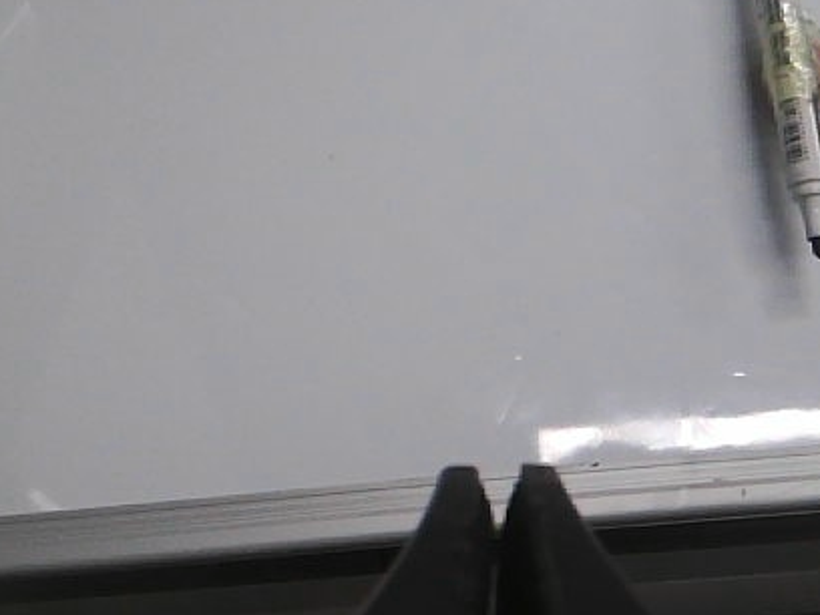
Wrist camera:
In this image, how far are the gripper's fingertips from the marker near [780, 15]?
Something like 282mm.
